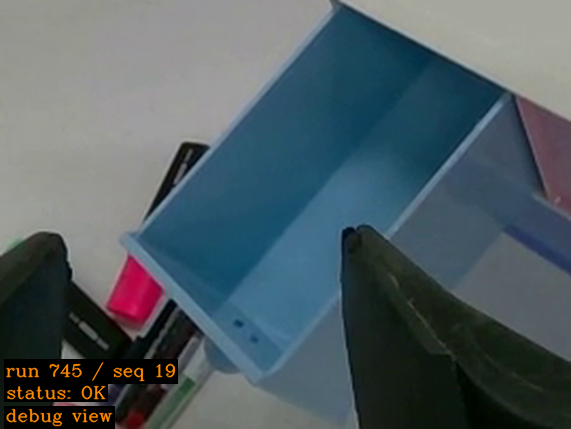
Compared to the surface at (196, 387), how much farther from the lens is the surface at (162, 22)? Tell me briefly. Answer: 0.126 metres farther.
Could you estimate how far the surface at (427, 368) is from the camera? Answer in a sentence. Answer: The camera is 0.087 metres from the surface at (427, 368).
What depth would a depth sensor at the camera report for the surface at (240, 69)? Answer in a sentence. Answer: It's roughly 0.503 metres from the lens.
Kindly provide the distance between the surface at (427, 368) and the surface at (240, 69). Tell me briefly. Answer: approx 0.431 metres
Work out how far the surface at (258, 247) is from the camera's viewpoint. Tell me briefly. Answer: 0.336 metres or so.
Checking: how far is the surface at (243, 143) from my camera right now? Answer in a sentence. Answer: Its depth is about 0.296 metres.
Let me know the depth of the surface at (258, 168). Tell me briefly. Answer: 0.309 metres from the camera.
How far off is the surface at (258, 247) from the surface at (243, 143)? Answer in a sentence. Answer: It's about 0.056 metres.
